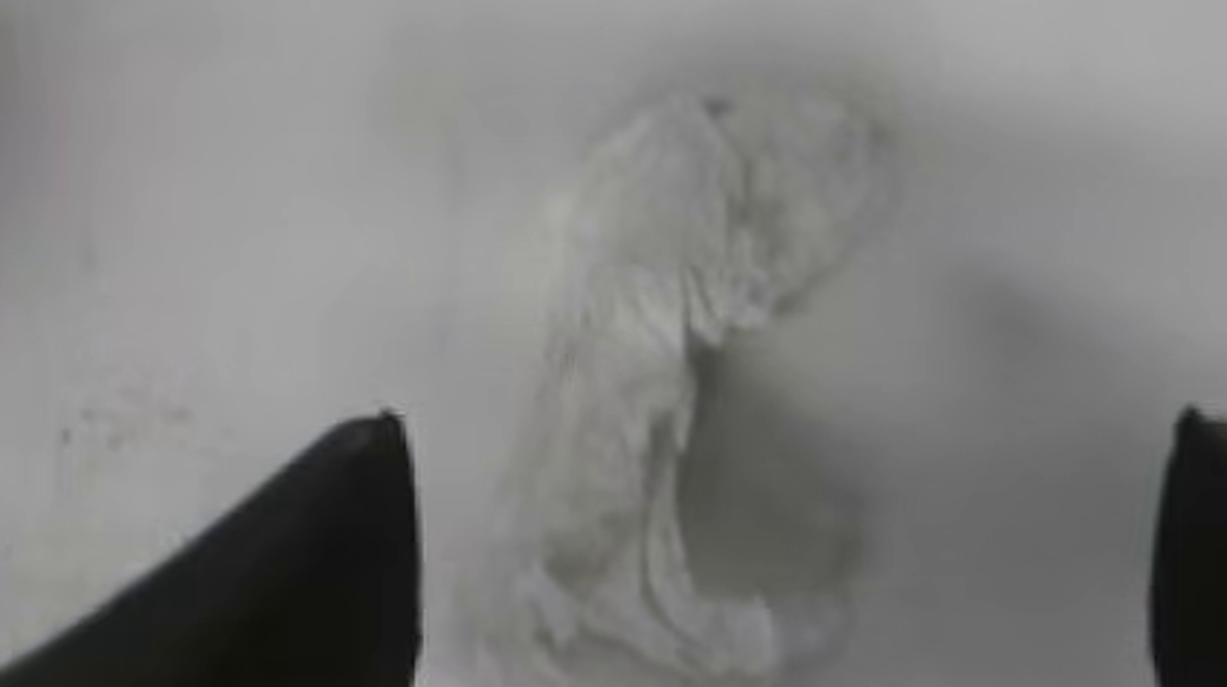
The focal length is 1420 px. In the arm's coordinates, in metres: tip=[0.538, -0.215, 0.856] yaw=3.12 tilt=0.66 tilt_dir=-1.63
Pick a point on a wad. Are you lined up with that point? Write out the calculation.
Wad: at (674, 436)
Spot straight below the gripper: (744, 547)
Offset right in the image ≈ -0.011 m
Offset up in the image ≈ 0.017 m
Image right, in the arm's axes = (cos(yaw), sin(yaw)) = (cos(3.12), sin(3.12)) = (-1.000, 0.022)
Image up, in the arm's axes = (-sin(yaw), cos(yaw)) = (-0.022, -1.000)
Move = offset right * image right + offset up * image up = -0.011 * (-1.000, 0.022) + 0.017 * (-0.022, -1.000) = (0.011, -0.017) m
Target = tip + move = (0.538, -0.215) + (0.011, -0.017) = (0.549, -0.232) m
Distance to move = sqrt(0.011^2 + (-0.017)^2) = 0.02025 m
Lined up (within 0.02 m)? 0.02025 >= 0.02, so no
